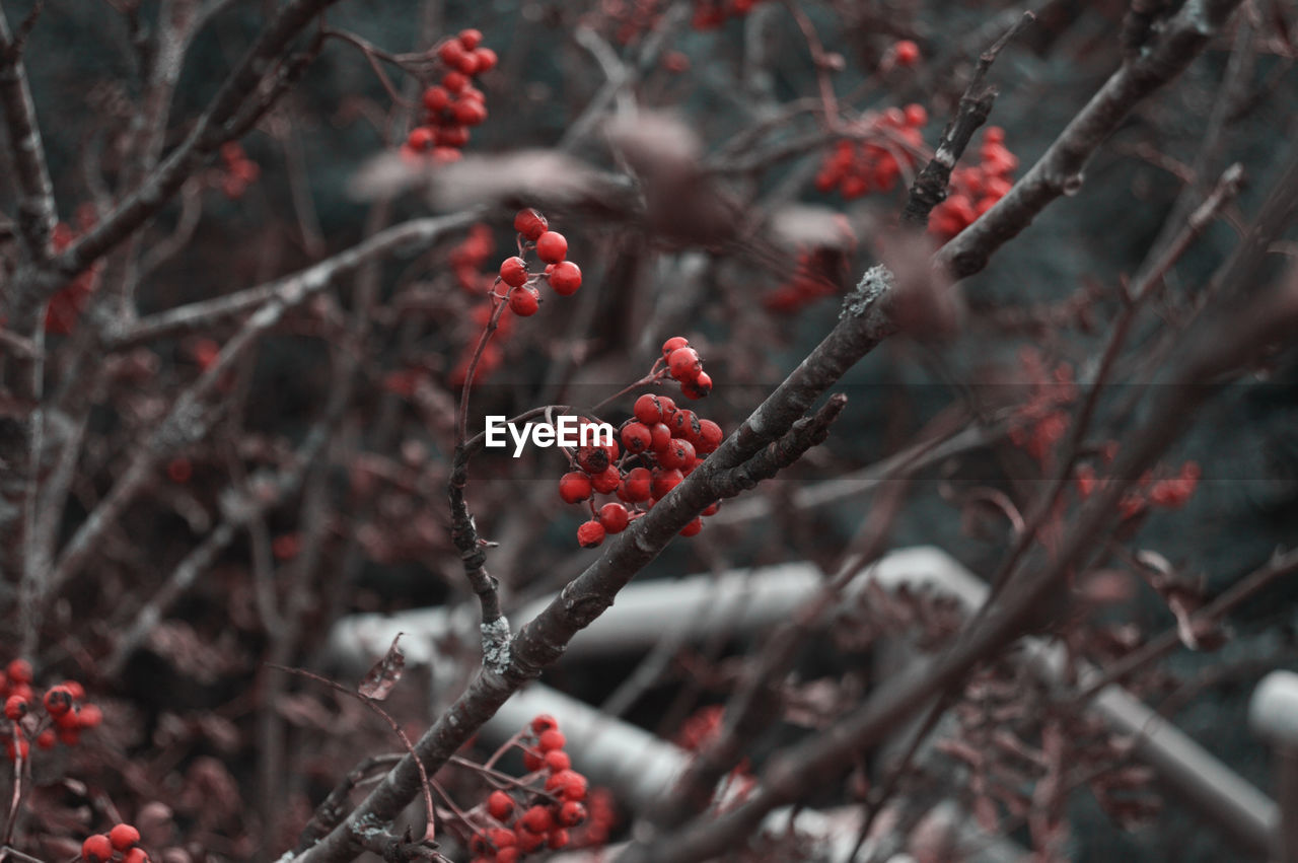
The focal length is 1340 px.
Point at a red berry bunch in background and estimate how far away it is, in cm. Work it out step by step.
Position in the image: (645, 453)
Opposite edges: (580, 544), (703, 367)
Apparent span = sqrt((703 - 580)^2 + (544 - 367)^2) = 216 px
Actual span ≈ 6.5 cm
Depth = focal length * actual span / apparent span = 1340 * 6.5 / 216 = 40.3 cm
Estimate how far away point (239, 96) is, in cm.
60.5
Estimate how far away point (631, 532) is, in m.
0.395
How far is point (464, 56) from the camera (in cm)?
58.9
